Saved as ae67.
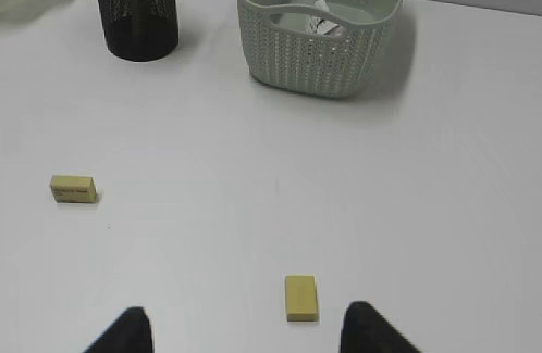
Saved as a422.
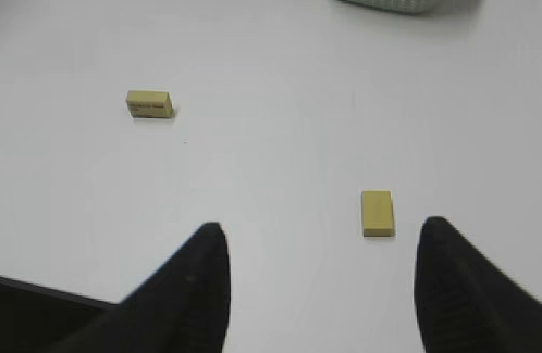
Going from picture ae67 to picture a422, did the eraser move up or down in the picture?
Up.
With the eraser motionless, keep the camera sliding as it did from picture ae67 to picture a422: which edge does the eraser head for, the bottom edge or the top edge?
The top edge.
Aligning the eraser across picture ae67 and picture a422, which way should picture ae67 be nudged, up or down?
Up.
